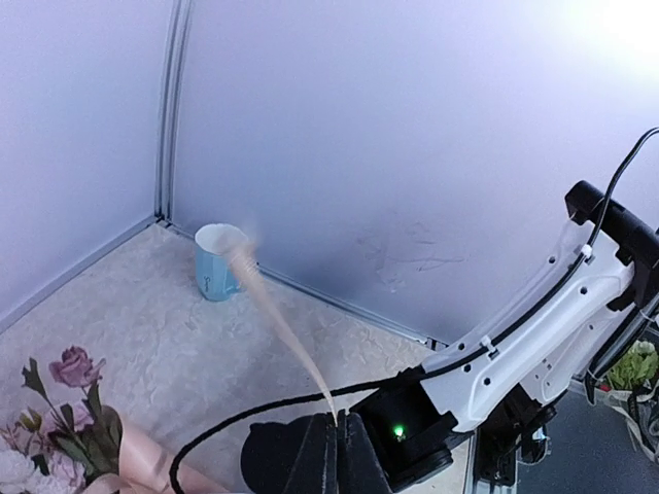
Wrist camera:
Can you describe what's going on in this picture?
A gripper at the bottom edge is near a long, thin beige object that stretches up toward a light blue mug on a pale, textured tabletop. A bouquet lies at the lower left, and a white and black robot arm with a dark cable reaches in from the right. Pale panels with metal edging stand behind the table.
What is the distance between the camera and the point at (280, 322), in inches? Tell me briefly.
Close to 22.9 inches.
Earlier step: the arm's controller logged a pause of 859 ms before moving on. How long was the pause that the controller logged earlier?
859 ms
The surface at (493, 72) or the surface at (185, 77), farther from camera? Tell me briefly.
the surface at (185, 77)
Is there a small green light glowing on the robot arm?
Yes, a small green light is glowing on its black section.
